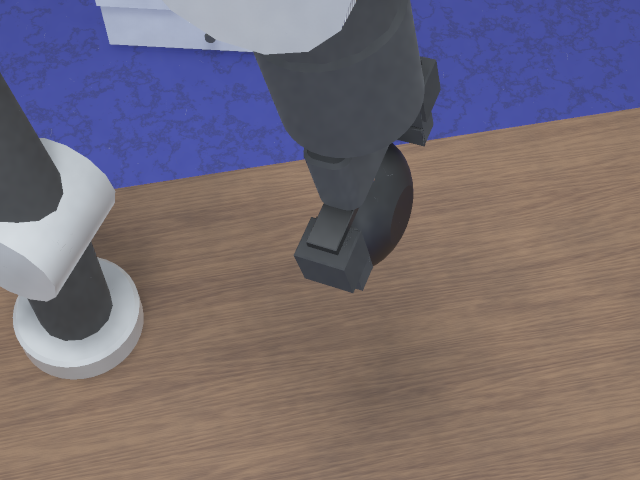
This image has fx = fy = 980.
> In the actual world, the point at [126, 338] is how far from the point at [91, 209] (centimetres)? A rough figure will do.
17
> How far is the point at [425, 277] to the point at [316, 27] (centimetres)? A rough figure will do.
65
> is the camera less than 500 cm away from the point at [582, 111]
yes
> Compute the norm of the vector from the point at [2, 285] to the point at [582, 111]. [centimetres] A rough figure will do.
172
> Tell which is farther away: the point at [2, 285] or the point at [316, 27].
point at [2, 285]
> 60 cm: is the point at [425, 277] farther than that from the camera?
yes
